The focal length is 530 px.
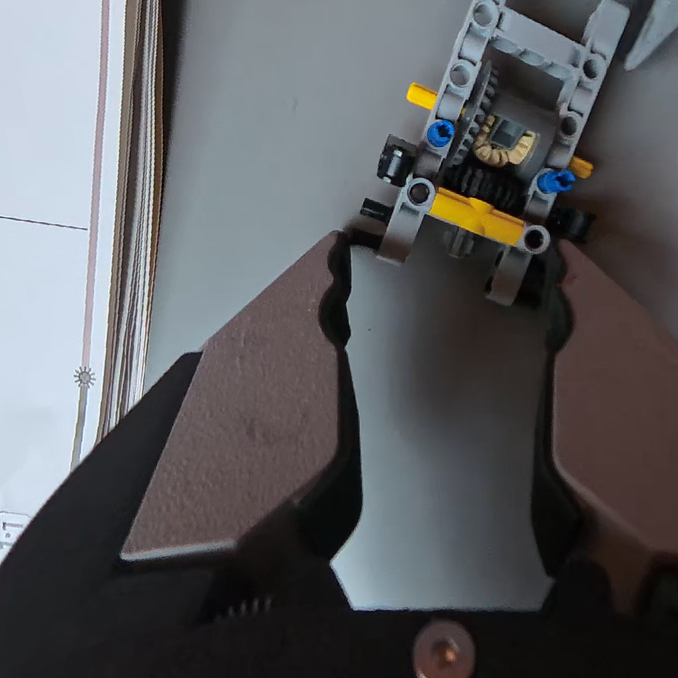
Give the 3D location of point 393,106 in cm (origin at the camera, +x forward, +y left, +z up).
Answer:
(14.8, -1.7, 6.9)

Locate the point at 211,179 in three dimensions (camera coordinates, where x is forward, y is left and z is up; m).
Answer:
(0.162, 0.035, 0.048)

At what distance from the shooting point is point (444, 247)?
0.488ft

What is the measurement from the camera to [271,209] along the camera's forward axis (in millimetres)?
159

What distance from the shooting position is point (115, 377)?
0.169m

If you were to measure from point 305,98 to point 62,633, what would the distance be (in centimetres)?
13.5

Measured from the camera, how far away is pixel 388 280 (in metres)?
0.154

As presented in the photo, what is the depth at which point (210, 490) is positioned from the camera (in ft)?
0.251

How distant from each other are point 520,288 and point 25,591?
0.121 metres

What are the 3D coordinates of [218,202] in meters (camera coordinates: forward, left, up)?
(0.162, 0.033, 0.041)

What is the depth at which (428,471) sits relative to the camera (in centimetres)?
15.7

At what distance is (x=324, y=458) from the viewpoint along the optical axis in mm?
77

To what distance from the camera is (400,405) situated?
157 millimetres

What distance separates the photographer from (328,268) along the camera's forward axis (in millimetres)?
116
